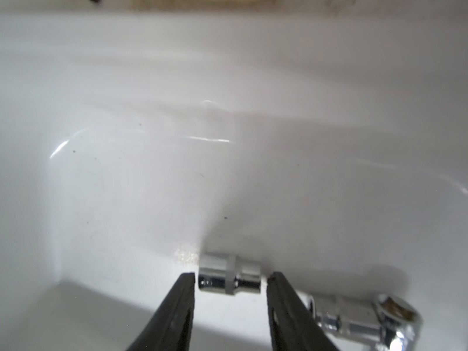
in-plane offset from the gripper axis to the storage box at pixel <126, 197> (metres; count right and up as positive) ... [-0.055, 0.030]
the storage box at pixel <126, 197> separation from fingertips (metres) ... 0.068
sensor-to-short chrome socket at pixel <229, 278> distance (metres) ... 0.090
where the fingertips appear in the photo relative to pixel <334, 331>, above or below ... above
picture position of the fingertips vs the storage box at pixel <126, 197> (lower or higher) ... lower
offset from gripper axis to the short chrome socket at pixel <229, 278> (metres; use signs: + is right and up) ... [0.001, 0.008]
